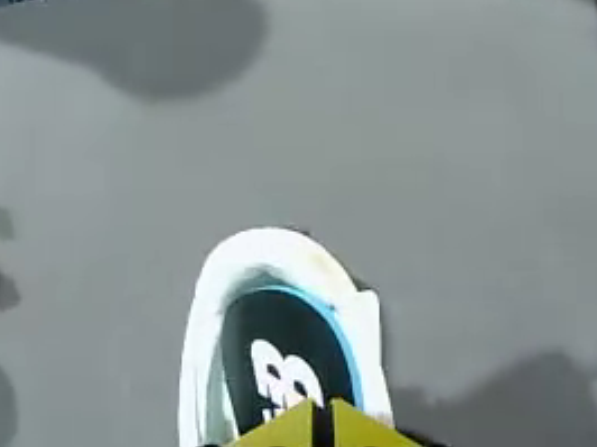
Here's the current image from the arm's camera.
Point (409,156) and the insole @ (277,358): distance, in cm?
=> approx. 17.3 centimetres
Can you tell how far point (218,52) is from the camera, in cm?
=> approx. 34.2 centimetres
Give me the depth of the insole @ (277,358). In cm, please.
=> approx. 17.5 centimetres
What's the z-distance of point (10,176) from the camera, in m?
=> approx. 0.324 metres
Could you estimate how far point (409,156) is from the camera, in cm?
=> approx. 29.6 centimetres
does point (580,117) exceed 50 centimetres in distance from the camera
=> no
